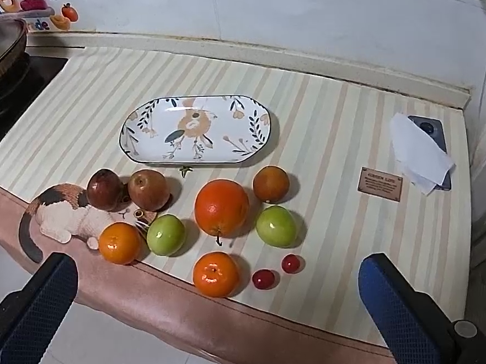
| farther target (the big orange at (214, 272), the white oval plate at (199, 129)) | white oval plate |
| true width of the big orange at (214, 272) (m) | 0.060 |
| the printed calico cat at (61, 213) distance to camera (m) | 0.561 |
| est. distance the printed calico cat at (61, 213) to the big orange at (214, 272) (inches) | 12.3 |
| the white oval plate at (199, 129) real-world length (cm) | 27.6 |
